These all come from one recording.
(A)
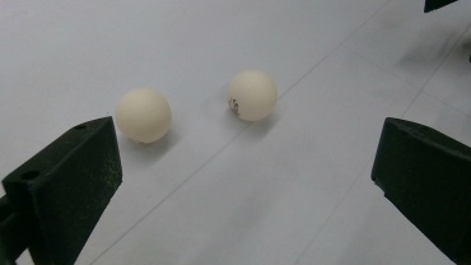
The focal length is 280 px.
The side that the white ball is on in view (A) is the left.
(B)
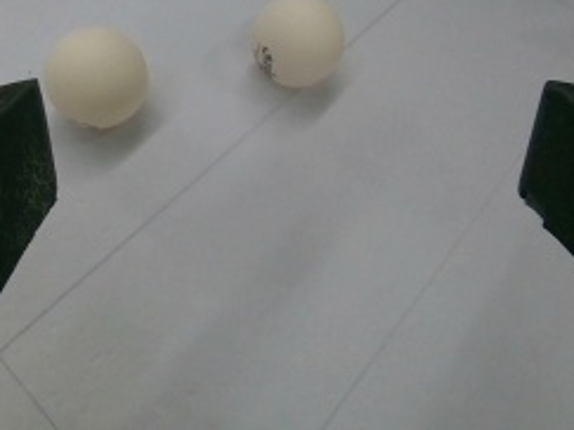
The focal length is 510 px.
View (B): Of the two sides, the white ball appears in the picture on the left.
